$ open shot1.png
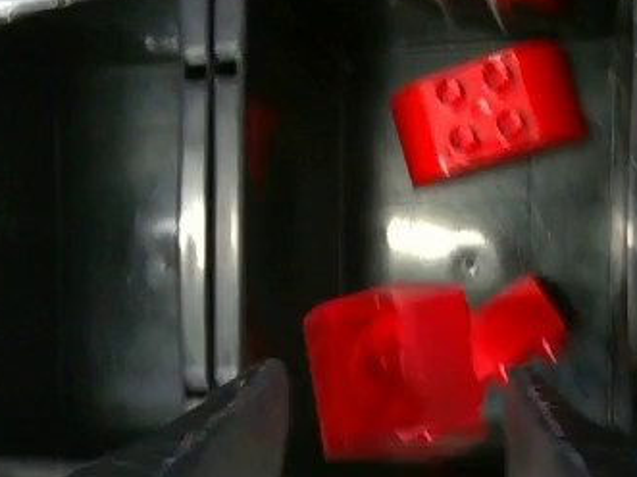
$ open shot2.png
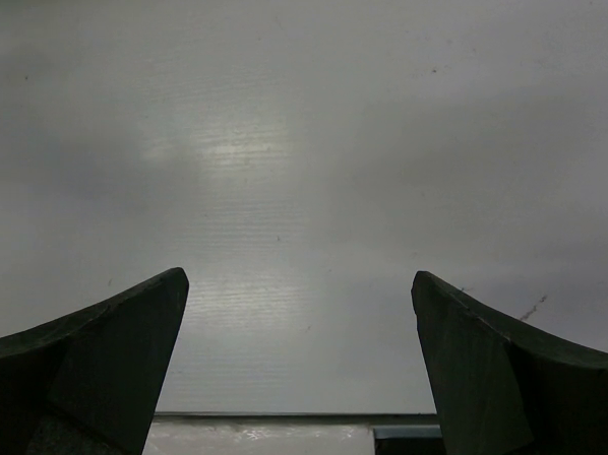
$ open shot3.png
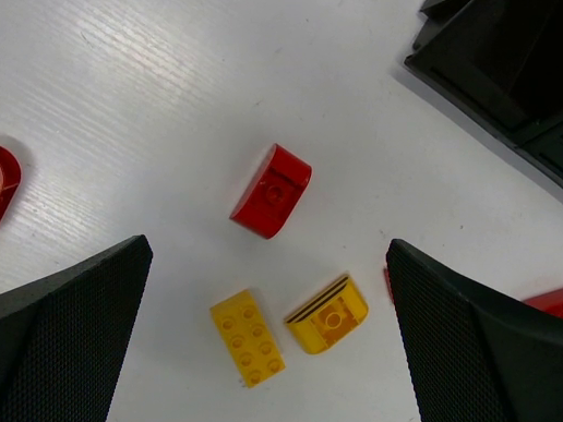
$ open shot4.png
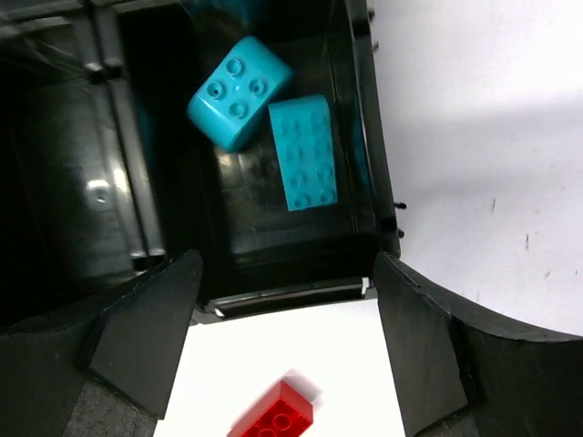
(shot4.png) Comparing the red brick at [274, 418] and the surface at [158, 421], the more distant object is the red brick at [274, 418].
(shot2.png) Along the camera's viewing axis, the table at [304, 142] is 0.295m out.
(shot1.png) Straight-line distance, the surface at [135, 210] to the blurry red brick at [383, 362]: 0.130m.
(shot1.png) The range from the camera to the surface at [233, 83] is 0.208m.
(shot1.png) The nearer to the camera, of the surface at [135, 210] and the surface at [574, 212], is the surface at [574, 212].
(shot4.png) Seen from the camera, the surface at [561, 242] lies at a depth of 0.248m.
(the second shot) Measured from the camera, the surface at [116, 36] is 0.314m away.
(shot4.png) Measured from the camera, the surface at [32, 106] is 0.236m away.
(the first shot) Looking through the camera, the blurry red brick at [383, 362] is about 0.226m away.
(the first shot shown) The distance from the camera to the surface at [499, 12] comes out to 0.226m.
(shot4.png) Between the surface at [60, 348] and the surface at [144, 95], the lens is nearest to the surface at [60, 348].
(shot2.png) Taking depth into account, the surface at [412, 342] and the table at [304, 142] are 0.168m apart.
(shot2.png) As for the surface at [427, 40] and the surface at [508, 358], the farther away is the surface at [427, 40].
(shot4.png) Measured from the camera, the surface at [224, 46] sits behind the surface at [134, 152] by 0.057m.
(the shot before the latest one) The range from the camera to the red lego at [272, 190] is 0.294m.
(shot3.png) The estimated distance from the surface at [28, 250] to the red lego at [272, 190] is 0.163m.
